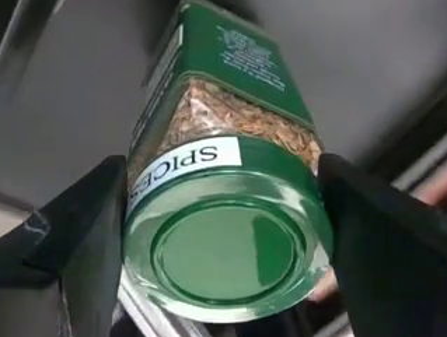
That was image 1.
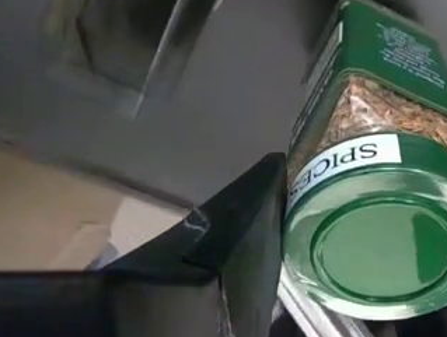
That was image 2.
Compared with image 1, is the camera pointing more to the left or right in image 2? left
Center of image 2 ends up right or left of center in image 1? left
